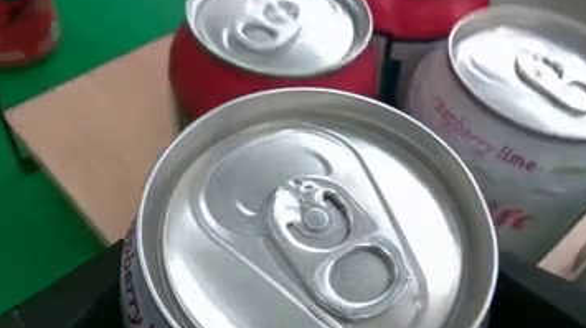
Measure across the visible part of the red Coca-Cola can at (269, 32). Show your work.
Physical size ≈ 5.7 cm
Edge pixels: (172, 44), (370, 20)
Size in pixels = √((370 − 172)² + (44 − 20)²) = 199 px
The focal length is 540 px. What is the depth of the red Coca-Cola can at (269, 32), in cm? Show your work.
Distance = focal length × physical size ÷ size in pixels = 540 × 5.7 ÷ 199 = 15.5 cm
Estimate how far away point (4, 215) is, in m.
0.299
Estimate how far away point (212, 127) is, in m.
0.089
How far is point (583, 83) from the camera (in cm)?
14.4
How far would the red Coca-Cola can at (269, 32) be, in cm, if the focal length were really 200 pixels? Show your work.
Distance = focal length × physical size ÷ size in pixels = 200 × 5.7 ÷ 199 = 5.7 cm
